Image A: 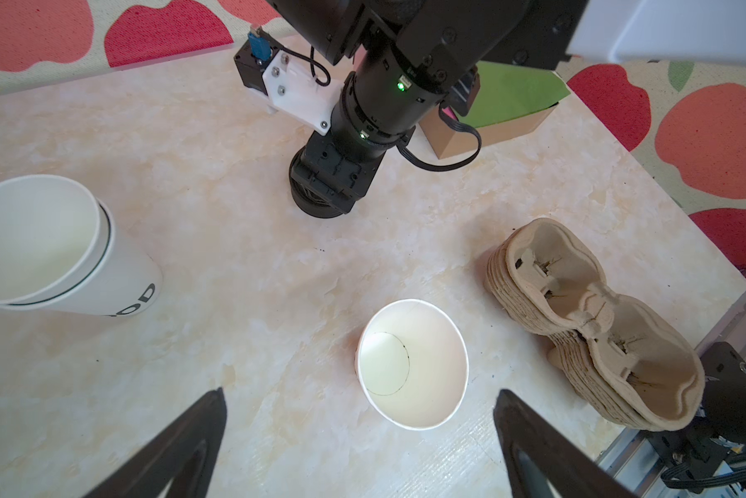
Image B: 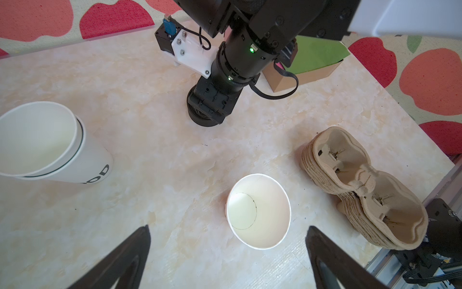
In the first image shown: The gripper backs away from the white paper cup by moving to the right.
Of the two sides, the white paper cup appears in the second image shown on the left.
